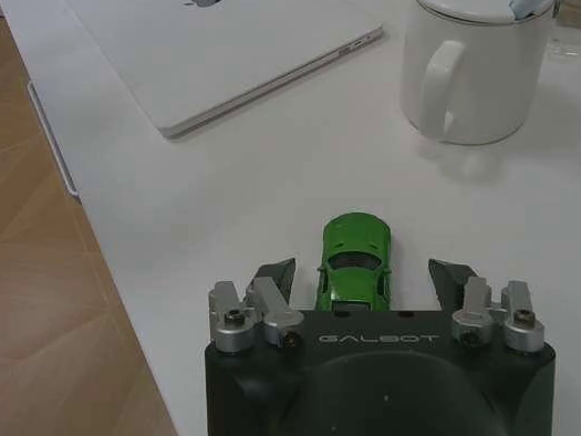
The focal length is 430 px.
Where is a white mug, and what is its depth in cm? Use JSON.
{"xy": [471, 50], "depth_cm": 24.4}
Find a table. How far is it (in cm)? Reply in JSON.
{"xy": [569, 238], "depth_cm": 24.8}
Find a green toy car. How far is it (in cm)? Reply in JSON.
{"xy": [355, 259], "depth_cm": 22.6}
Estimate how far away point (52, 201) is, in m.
1.312
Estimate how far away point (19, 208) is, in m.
1.308
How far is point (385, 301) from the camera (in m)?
0.210
